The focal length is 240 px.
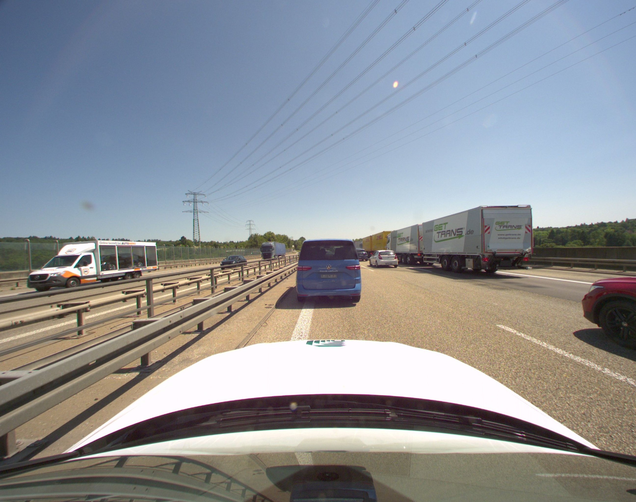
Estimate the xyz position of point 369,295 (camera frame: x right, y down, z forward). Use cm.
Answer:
(158, 152, 798)

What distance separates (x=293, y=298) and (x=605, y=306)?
6.69 m

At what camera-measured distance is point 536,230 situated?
1189cm

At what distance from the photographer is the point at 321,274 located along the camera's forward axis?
6462 mm

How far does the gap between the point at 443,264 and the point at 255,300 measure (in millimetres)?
14001

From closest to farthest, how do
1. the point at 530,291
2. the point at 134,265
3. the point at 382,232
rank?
the point at 530,291 → the point at 134,265 → the point at 382,232

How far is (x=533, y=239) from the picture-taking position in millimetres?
12084

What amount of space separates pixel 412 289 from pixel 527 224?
824 cm

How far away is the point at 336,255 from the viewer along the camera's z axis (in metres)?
6.57

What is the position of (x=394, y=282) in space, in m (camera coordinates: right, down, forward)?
(3.29, 1.49, 10.81)

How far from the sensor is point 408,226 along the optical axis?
22.7 metres

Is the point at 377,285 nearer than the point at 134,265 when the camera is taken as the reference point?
Yes

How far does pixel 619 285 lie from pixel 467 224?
10634 millimetres

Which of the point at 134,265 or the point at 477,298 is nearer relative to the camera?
the point at 477,298

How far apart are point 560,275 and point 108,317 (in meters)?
18.9

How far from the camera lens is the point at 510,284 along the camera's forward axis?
9.75 meters

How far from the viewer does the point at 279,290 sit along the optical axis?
348 inches

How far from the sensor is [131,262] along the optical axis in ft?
61.2

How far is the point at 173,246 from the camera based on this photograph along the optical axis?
37244 mm

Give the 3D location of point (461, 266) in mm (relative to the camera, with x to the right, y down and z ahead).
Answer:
(8331, 1011, 14287)

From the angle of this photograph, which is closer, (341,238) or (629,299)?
(629,299)

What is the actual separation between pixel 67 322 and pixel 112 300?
2225 millimetres

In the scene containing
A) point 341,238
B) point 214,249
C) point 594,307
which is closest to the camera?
point 594,307
